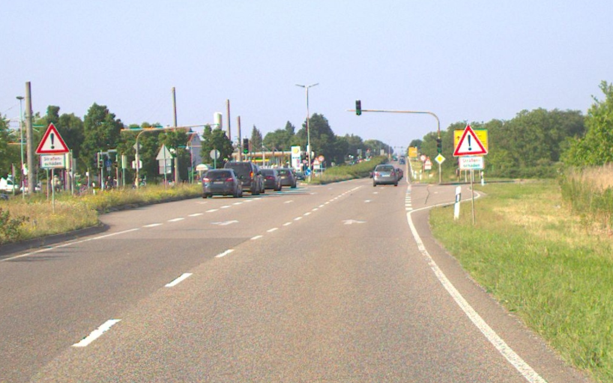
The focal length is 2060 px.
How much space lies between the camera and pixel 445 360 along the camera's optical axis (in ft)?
52.4

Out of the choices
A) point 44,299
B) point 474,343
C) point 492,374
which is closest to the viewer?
point 492,374

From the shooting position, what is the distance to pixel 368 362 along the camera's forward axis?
1562 centimetres

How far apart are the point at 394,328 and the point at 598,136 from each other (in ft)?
169

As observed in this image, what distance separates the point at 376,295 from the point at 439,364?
8234 millimetres

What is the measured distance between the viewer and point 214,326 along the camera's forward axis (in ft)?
62.8

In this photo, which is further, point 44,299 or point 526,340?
point 44,299

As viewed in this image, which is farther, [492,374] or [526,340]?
[526,340]

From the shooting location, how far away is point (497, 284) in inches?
1013

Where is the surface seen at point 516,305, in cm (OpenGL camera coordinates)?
(225, -122, -2207)

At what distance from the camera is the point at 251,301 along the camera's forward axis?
22906 mm

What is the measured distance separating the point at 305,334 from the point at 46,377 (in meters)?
4.07

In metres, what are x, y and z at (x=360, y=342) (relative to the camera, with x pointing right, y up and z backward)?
(0.46, -1.27, -17.39)

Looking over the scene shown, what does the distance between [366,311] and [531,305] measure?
1707mm

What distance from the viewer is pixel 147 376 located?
48.2 ft

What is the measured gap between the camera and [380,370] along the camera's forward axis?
1509cm

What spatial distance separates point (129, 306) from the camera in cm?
2188

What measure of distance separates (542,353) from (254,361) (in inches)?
95.8

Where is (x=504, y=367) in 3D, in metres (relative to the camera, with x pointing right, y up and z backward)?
(1.49, -1.31, -15.42)

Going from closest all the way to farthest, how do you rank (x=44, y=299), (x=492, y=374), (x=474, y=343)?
(x=492, y=374)
(x=474, y=343)
(x=44, y=299)

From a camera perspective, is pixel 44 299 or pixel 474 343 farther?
pixel 44 299

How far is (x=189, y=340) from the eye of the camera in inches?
698

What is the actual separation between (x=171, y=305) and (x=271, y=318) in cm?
224
